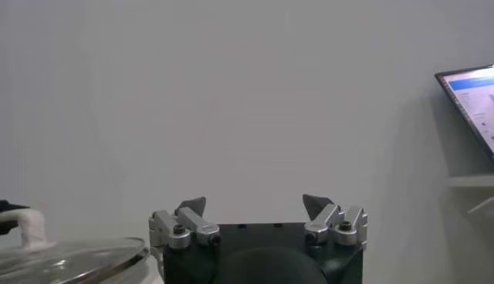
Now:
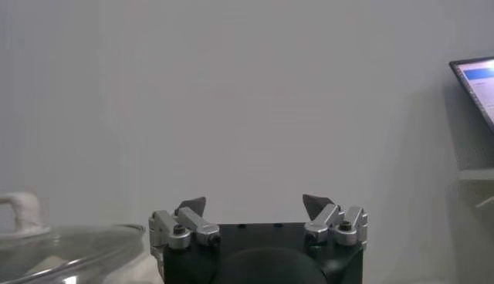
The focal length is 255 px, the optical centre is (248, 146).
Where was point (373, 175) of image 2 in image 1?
[367, 184]
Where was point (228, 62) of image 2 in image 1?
[223, 78]
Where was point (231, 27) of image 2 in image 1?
[226, 45]
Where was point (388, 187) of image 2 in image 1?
[383, 196]
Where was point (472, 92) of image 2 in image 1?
[457, 102]
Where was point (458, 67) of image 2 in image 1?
[444, 78]
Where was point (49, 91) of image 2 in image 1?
[48, 111]
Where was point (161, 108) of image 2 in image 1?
[160, 125]
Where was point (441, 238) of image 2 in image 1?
[436, 243]
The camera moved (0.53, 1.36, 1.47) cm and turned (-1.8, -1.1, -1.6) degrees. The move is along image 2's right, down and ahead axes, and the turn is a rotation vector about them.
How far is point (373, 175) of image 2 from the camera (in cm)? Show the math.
In image 1: (367, 184)
Lens distortion: small
Without the rotation = (367, 184) rotated by (1.8, 1.1, 1.6) degrees = (371, 180)
Shift in y = 180 - 175 = 5 px, too small to triangulate
Depth: about 59.3 cm
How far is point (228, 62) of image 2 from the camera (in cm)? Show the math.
In image 1: (223, 78)
Lens distortion: small
Without the rotation = (223, 78) rotated by (1.8, 1.1, 1.6) degrees = (230, 69)
Shift in y = 69 - 62 = 7 px, too small to triangulate
Depth: about 59.0 cm
